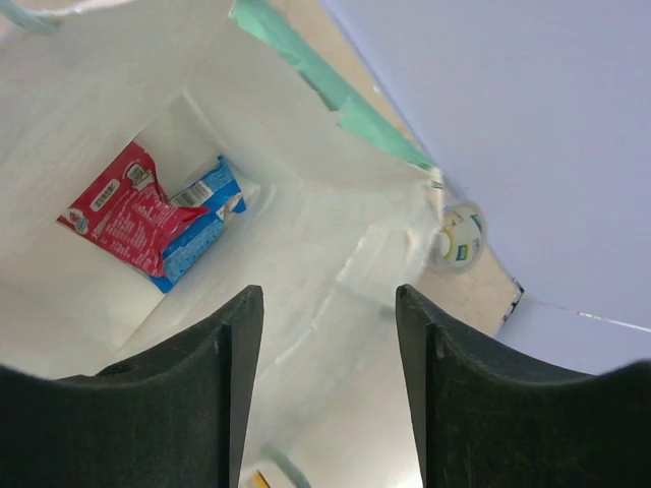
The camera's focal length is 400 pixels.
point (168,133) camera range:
339 mm.
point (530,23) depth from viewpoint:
320 mm.
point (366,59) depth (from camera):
459 mm.
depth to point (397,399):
538 mm.
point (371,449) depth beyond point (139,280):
173 mm.
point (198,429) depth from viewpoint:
78 mm.
